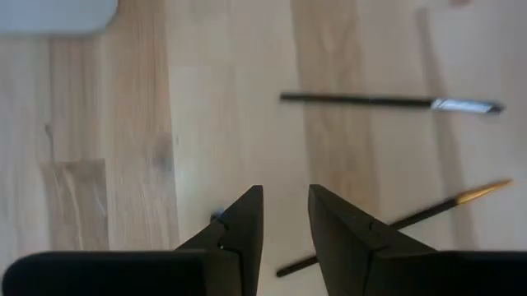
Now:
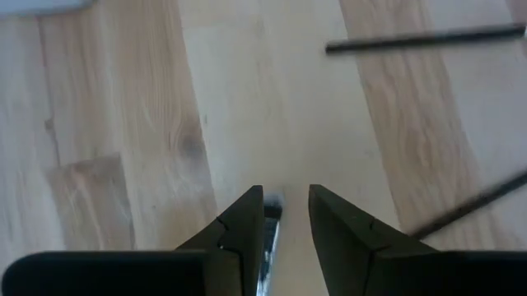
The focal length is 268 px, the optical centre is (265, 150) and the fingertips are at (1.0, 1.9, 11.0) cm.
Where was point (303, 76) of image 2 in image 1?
[259, 116]
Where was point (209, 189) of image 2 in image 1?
[173, 197]
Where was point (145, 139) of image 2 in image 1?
[126, 150]
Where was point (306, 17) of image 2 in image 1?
[269, 69]
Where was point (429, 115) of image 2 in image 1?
[354, 158]
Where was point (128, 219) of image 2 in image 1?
[104, 214]
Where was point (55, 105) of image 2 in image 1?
[55, 113]
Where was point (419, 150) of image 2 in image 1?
[341, 188]
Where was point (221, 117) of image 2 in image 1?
[189, 140]
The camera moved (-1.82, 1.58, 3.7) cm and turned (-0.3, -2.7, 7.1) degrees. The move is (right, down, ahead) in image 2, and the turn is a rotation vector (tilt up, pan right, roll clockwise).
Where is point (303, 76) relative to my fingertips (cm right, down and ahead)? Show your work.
Match in image 1: (259, 116)
Lens distortion: small
Corrected for the turn = (259, 116) rotated by (0.3, 2.7, -7.1) degrees = (267, 115)
Shift in y = 115 − 76 = 39 px
Pixels from centre = 115 − 150 = -35 px
Depth = (focal length × move down − pixels from centre × move ahead) / shift = (268 × 1.58 − (-35) × 3.7) / 39 = (423.44 − (-129.5)) / 39 = 552.94 / 39 = 14.2 cm
Right of the camera = (x − centre x) × depth / focal length = (303 − 265) × 14.2 / 268 = 2.0 cm
Down from the camera = (y − centre y) × depth / focal length = (76 − 150) × 14.2 / 268 = -3.9 cm
From the fingertips = (right, down, depth) − fingertips = (2.0, -3.9, 14.2) − (1.0, 1.9, 11.0) = (1.0, -5.8, 3.2) cm
Would closing now pinch that exact spot? no
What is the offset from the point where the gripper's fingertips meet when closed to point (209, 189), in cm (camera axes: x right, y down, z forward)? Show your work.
Match in image 1: (173, 197)
Lens distortion: small
Corrected for the turn = (173, 197) rotated by (0.3, 2.7, -7.1) degrees = (193, 205)
Shift in x = 193 − 209 = -16 px
Pixels from centre = 193 − 265 = -72 px
Depth = (focal length × move right − pixels from centre × move ahead) / shift = (268 × (-1.82) − (-72) × 3.7) / (-16) = (-487.76 − (-266.4)) / (-16) = -221.36 / (-16) = 13.8 cm
Right of the camera = (x − centre x) × depth / focal length = (209 − 265) × 13.8 / 268 = -2.9 cm
Down from the camera = (y − centre y) × depth / focal length = (189 − 150) × 13.8 / 268 = 2.0 cm
From the fingertips = (right, down, depth) − fingertips = (-2.9, 2.0, 13.8) − (1.0, 1.9, 11.0) = (-3.9, 0.1, 2.8) cm
Would closing now pinch that exact spot? no
